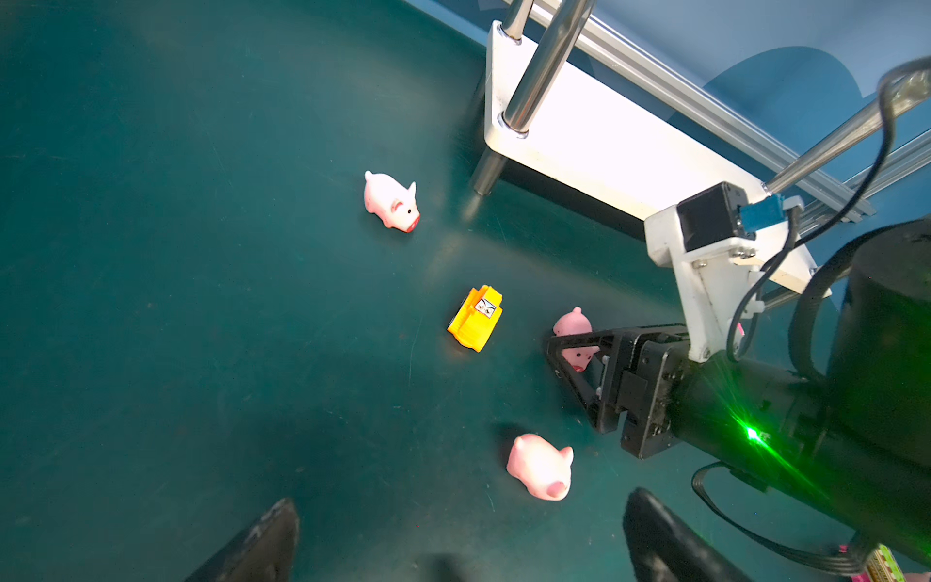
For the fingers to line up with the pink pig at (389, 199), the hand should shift 1.9 inches to the left.
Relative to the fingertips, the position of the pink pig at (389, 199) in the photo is higher.
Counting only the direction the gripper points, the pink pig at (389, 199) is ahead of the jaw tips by 7.8 inches.
